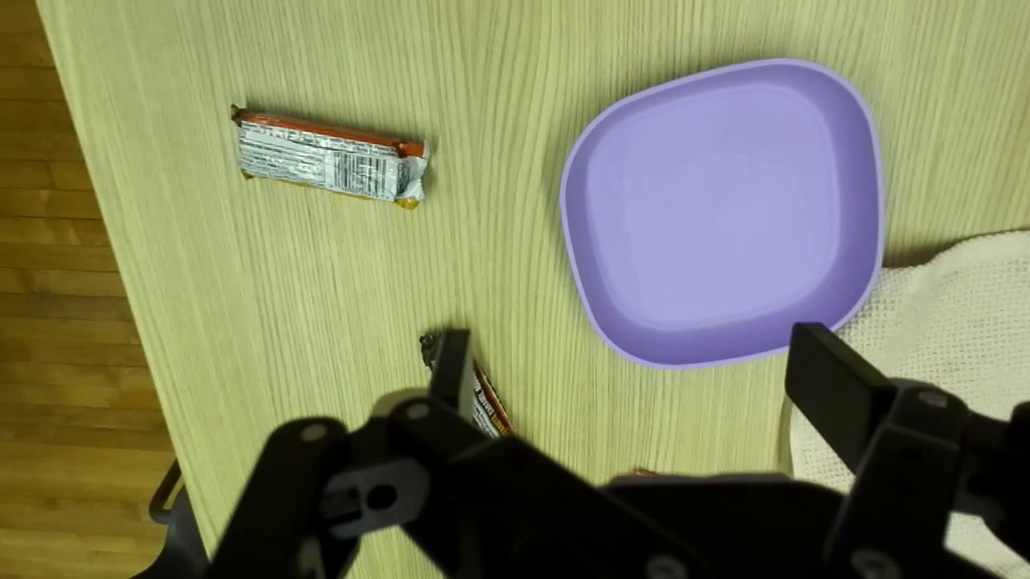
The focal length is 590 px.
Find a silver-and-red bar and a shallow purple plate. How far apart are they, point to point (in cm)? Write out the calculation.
Silver-and-red bar: at (322, 159), depth ≈ 35.7 cm
Shallow purple plate: at (713, 213), depth ≈ 38.0 cm
Gap across the image ≈ 24.7 cm
Depth gap = 38.0 - 35.7 = 2.3 cm
Distance = √(gap across the image² + depth gap²) = √(24.7² + 2.3²) = 24.8 cm
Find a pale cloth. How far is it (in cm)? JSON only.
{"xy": [966, 330], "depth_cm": 39.6}
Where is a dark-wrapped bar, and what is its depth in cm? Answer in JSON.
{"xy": [493, 407], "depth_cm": 43.8}
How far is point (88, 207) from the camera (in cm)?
120.6
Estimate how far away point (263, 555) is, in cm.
7.8
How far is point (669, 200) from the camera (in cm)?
37.9
